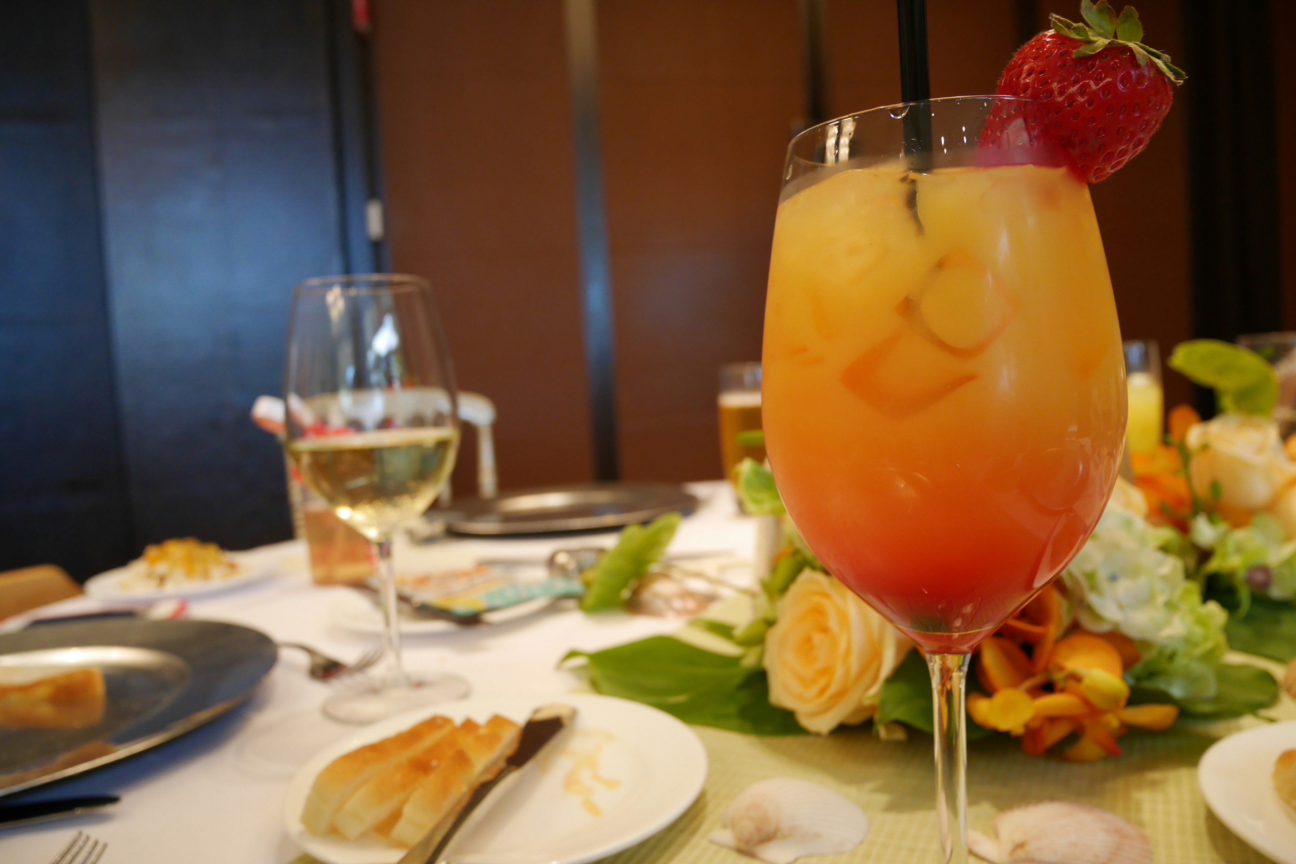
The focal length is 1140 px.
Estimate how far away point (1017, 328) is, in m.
0.414
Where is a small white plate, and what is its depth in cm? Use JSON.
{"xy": [372, 619], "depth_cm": 76.6}
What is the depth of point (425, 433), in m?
0.678
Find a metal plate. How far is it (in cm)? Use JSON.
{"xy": [568, 509], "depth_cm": 115.8}
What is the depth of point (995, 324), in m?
0.412
